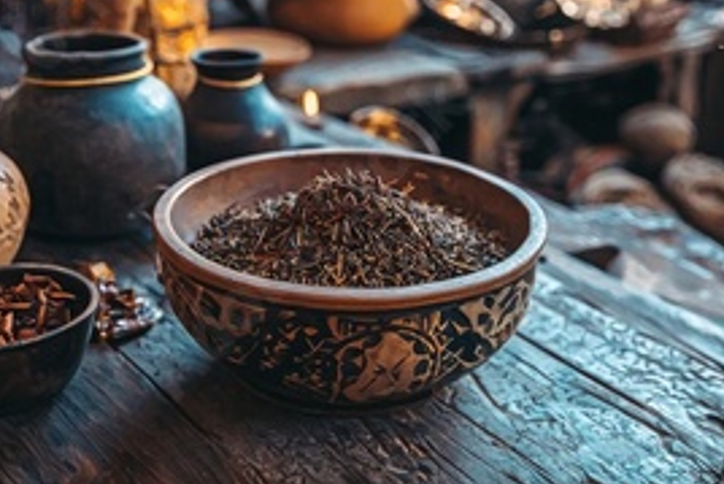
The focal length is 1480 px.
The small ceramic bowl with spice at x=347, y=271 is how far from the camera? Report lengths in centimetres. Leave out the unit. Answer: 72.4
Give me a length estimate for the small ceramic bowl with spice at x=347, y=271. Report lengths in centimetres. Leave out the unit. Answer: 18.5
